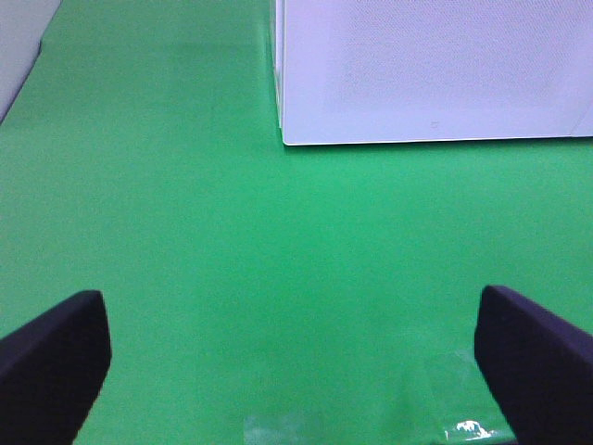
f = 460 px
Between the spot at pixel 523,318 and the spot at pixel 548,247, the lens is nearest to the spot at pixel 523,318.
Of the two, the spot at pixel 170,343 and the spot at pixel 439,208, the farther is the spot at pixel 439,208.
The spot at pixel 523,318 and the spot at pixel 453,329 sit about 32 cm from each other.
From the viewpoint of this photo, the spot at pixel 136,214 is 48 cm away.
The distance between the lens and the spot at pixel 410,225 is 48 cm.
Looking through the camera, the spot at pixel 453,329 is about 40 cm away.
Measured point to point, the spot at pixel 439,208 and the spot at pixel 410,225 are 4 cm apart.
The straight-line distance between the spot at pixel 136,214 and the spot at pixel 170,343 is 15 cm.
